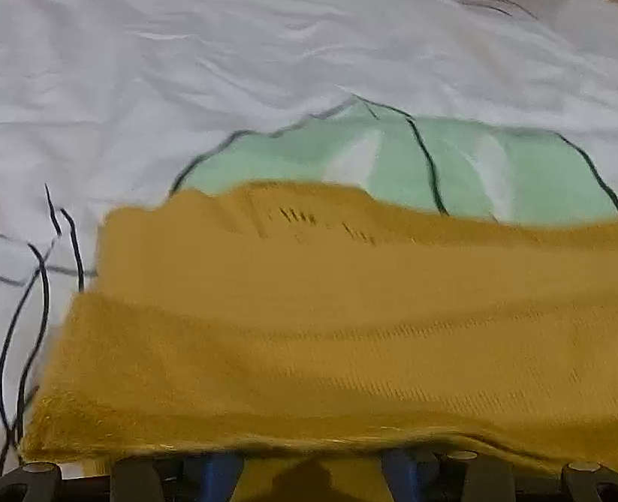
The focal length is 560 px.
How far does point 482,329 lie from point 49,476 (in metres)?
0.130

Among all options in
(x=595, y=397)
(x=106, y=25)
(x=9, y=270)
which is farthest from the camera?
(x=106, y=25)

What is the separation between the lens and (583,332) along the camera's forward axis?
164 millimetres

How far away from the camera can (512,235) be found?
22.0 cm

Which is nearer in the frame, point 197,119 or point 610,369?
point 610,369

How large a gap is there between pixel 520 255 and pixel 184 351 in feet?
0.412

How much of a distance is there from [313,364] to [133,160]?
0.480 feet

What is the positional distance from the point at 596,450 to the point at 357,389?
71mm

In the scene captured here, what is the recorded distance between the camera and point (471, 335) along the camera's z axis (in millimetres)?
164

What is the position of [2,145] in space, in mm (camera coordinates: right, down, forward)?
(-158, -58, 256)

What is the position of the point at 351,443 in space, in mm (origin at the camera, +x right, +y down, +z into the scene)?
(9, 41, 114)

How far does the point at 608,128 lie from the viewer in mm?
298

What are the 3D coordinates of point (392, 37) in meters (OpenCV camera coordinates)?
(0.058, -0.152, 0.373)

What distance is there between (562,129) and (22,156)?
286 mm

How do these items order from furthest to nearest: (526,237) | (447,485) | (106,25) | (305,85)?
(106,25)
(305,85)
(526,237)
(447,485)

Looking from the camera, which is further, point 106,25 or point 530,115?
point 106,25

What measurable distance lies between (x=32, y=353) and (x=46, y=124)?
0.154m

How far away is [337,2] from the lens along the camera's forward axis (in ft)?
1.386

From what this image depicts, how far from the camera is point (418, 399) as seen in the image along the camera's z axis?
0.474ft

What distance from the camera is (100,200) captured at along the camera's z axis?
22.7 centimetres

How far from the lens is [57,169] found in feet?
0.799

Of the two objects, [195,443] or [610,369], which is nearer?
[195,443]

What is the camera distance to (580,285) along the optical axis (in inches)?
7.16
